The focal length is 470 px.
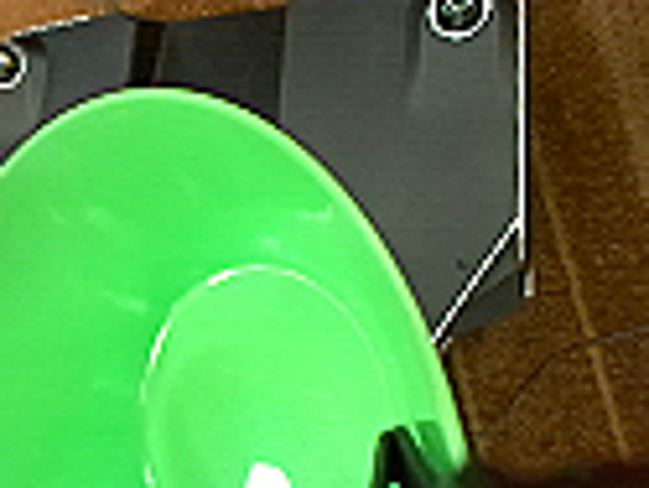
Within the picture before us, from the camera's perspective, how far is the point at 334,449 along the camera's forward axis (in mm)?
157

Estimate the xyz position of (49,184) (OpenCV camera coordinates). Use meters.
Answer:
(-0.100, -0.022, 0.175)

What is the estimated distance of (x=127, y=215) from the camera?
185 mm

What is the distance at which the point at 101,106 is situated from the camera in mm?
160

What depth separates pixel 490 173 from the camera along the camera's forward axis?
398mm

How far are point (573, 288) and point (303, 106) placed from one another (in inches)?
17.54

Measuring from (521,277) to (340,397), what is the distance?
288 mm

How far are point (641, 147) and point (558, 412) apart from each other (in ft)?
1.232

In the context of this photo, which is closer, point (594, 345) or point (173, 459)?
point (173, 459)

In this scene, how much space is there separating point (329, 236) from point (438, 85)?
32.1cm

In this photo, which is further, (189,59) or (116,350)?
(189,59)

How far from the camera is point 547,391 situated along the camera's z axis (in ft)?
2.086

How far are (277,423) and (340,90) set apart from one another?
35.1 centimetres

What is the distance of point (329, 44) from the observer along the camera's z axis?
0.451m

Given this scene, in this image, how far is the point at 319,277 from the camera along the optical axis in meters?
0.162

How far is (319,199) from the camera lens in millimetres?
142

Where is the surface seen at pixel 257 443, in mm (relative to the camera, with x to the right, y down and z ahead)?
(-24, 71, 166)

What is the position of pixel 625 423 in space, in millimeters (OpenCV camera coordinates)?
(400, 239, 608)

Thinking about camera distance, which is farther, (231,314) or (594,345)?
(594,345)

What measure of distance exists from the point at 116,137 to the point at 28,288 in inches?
2.67

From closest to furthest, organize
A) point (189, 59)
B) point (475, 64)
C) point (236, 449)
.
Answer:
point (236, 449) → point (475, 64) → point (189, 59)

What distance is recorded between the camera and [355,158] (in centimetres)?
43.4

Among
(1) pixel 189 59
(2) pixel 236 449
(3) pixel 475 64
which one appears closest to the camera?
(2) pixel 236 449
